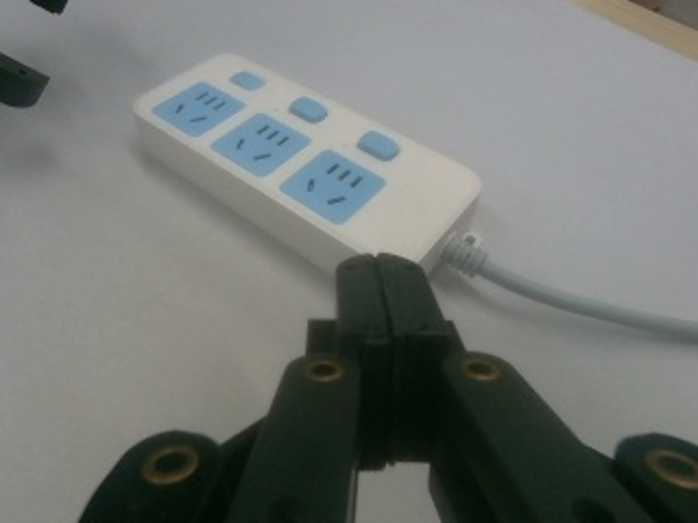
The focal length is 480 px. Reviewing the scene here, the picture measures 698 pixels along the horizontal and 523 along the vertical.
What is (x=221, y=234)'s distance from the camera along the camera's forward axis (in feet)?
0.73

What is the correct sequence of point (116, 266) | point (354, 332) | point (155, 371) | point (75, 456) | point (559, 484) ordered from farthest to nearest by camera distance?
point (116, 266)
point (155, 371)
point (75, 456)
point (354, 332)
point (559, 484)

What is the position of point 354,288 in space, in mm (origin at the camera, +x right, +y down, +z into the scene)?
(1, 6, 100)

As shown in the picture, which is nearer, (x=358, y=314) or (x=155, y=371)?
(x=358, y=314)

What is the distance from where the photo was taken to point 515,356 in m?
0.19

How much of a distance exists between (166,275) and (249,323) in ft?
0.15

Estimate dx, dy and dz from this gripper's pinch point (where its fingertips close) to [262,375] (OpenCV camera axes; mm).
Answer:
(-38, 37, 68)

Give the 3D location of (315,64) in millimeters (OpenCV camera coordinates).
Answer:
(-23, -130, 311)

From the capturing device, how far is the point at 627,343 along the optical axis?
198 millimetres

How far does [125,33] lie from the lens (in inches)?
12.74

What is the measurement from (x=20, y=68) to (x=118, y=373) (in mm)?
149

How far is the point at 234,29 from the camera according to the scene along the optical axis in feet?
1.10

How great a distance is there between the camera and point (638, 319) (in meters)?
0.19

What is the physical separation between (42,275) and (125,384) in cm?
6.9

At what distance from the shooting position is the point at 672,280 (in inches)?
8.64

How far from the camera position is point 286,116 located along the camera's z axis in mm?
230

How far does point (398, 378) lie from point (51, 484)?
0.14 m

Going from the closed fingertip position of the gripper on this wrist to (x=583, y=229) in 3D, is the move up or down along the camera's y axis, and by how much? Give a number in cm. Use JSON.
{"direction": "up", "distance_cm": 2.2}

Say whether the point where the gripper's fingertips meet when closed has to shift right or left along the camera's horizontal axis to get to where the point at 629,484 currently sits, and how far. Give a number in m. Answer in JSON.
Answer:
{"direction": "right", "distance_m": 0.028}

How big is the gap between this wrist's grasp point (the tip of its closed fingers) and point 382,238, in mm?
77

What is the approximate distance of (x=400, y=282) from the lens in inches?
4.08

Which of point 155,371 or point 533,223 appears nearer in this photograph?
point 155,371

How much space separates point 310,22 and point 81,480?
1.045 feet

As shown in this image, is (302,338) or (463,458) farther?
(302,338)

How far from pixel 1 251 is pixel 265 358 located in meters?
0.13

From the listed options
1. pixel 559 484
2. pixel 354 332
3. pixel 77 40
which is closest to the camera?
pixel 559 484

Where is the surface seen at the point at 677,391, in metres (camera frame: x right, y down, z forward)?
(0.127, 0.050, 0.187)
